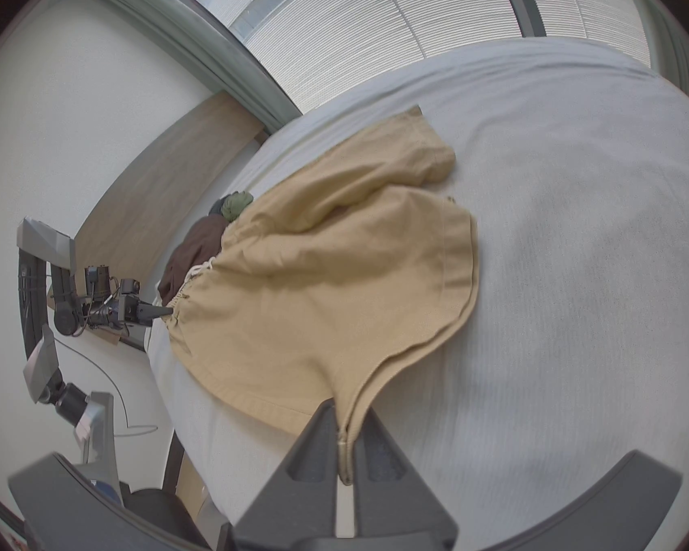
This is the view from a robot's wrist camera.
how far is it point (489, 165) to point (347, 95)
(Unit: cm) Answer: approximately 91.6 cm
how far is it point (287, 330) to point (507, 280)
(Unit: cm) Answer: approximately 17.7 cm
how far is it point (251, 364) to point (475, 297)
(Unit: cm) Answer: approximately 19.7 cm
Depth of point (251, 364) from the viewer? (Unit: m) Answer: approximately 0.181 m
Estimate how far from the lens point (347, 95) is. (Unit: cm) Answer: approximately 76.6 cm
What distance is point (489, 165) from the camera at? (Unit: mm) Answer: approximately 166 mm
